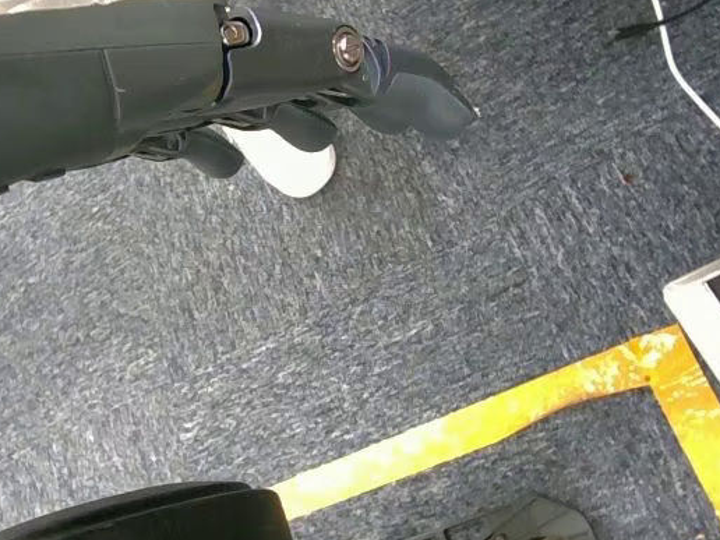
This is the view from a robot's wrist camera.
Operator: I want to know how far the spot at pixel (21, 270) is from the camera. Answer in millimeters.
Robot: 1010 millimeters
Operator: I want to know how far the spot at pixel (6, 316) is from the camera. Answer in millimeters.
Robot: 997 millimeters
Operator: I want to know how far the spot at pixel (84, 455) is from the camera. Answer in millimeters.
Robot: 848 millimeters
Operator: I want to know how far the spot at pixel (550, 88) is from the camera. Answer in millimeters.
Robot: 692 millimeters
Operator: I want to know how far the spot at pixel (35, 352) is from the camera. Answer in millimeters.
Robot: 944 millimeters
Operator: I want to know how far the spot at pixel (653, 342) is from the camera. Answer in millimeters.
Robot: 589 millimeters
